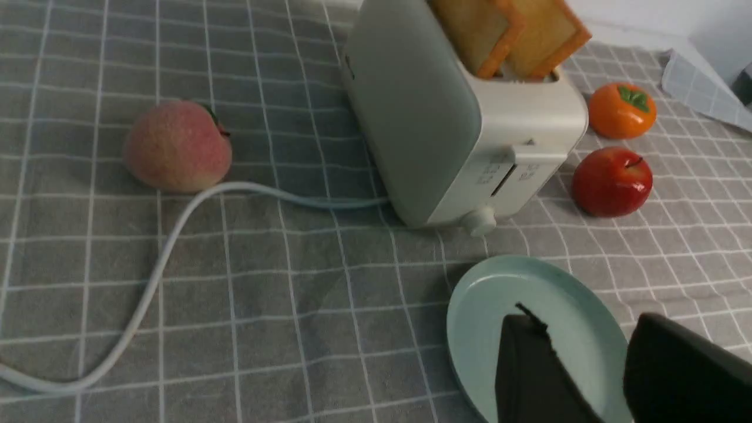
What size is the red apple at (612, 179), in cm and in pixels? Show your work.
True span ~ 7.5 cm
Edge pixels: (612, 147), (612, 217)
Span in the image = 217 - 147 = 70 px
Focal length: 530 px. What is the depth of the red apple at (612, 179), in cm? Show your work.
Depth = focal length * true span / span in the image = 530 * 7.5 / 70 = 56.8 cm
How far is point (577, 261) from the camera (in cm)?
55.2
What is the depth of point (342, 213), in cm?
48.6
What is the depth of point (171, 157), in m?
0.40
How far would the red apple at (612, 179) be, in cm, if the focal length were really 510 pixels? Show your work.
Depth = focal length * true span / span in the image = 510 * 7.5 / 70 = 54.6 cm
